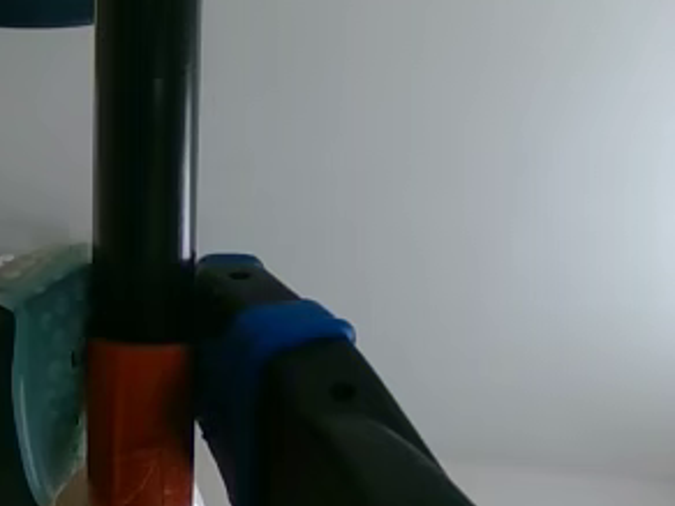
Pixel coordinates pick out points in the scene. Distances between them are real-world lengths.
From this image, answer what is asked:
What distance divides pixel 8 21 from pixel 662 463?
1.98 m

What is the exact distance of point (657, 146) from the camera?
1.54m

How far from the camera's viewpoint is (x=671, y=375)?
6.704ft

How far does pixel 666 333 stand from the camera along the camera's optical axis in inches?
75.73

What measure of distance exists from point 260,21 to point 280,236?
0.51 meters

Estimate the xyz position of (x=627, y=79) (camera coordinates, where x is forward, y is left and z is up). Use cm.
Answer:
(144.8, -44.1, 26.6)

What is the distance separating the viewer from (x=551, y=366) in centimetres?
205.5

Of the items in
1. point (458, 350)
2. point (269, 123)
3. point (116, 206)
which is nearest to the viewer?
point (116, 206)

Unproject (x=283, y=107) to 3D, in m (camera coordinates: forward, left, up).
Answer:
(1.540, 0.095, 0.247)

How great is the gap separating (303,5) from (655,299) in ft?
3.06

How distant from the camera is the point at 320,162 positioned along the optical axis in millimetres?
1637

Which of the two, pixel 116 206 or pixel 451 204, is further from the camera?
pixel 451 204

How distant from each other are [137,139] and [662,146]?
154.2 cm

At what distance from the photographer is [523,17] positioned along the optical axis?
137.4cm

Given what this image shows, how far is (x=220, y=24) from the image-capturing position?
1.42 metres

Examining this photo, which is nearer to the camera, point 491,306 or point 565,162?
point 565,162

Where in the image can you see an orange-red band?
(137,444)

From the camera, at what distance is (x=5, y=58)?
1479 millimetres
